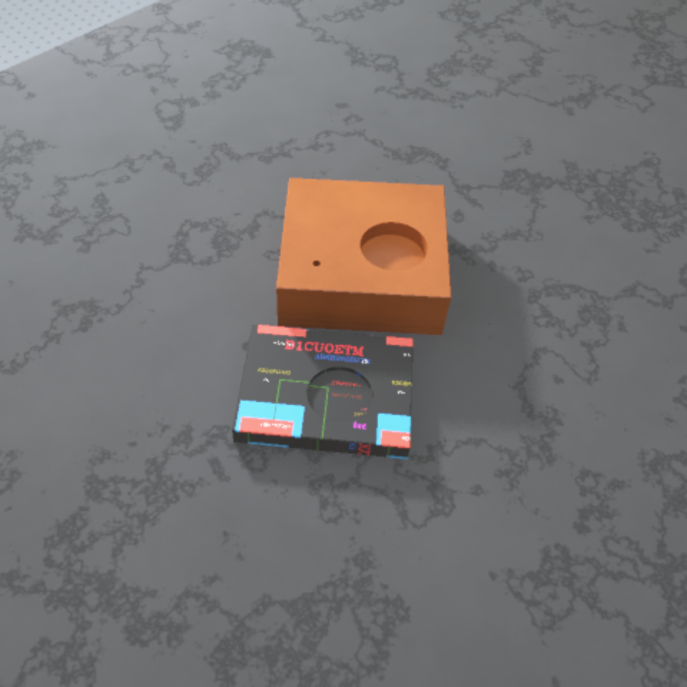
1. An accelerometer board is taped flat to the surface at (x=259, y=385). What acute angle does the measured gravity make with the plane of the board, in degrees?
90
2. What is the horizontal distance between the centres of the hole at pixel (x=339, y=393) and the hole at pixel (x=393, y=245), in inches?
3.5
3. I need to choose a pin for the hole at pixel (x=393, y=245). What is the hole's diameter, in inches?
1.5
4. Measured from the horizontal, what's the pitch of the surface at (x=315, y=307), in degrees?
90
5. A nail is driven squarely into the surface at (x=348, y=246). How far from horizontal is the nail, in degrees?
90
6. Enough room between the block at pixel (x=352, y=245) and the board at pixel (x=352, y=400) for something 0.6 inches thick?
no
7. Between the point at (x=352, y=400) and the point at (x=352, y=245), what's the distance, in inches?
3.5
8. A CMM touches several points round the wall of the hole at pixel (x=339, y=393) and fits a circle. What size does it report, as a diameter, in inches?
1.3
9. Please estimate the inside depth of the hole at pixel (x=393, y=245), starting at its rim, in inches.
0.4
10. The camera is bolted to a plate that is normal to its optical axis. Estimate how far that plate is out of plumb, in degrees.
53
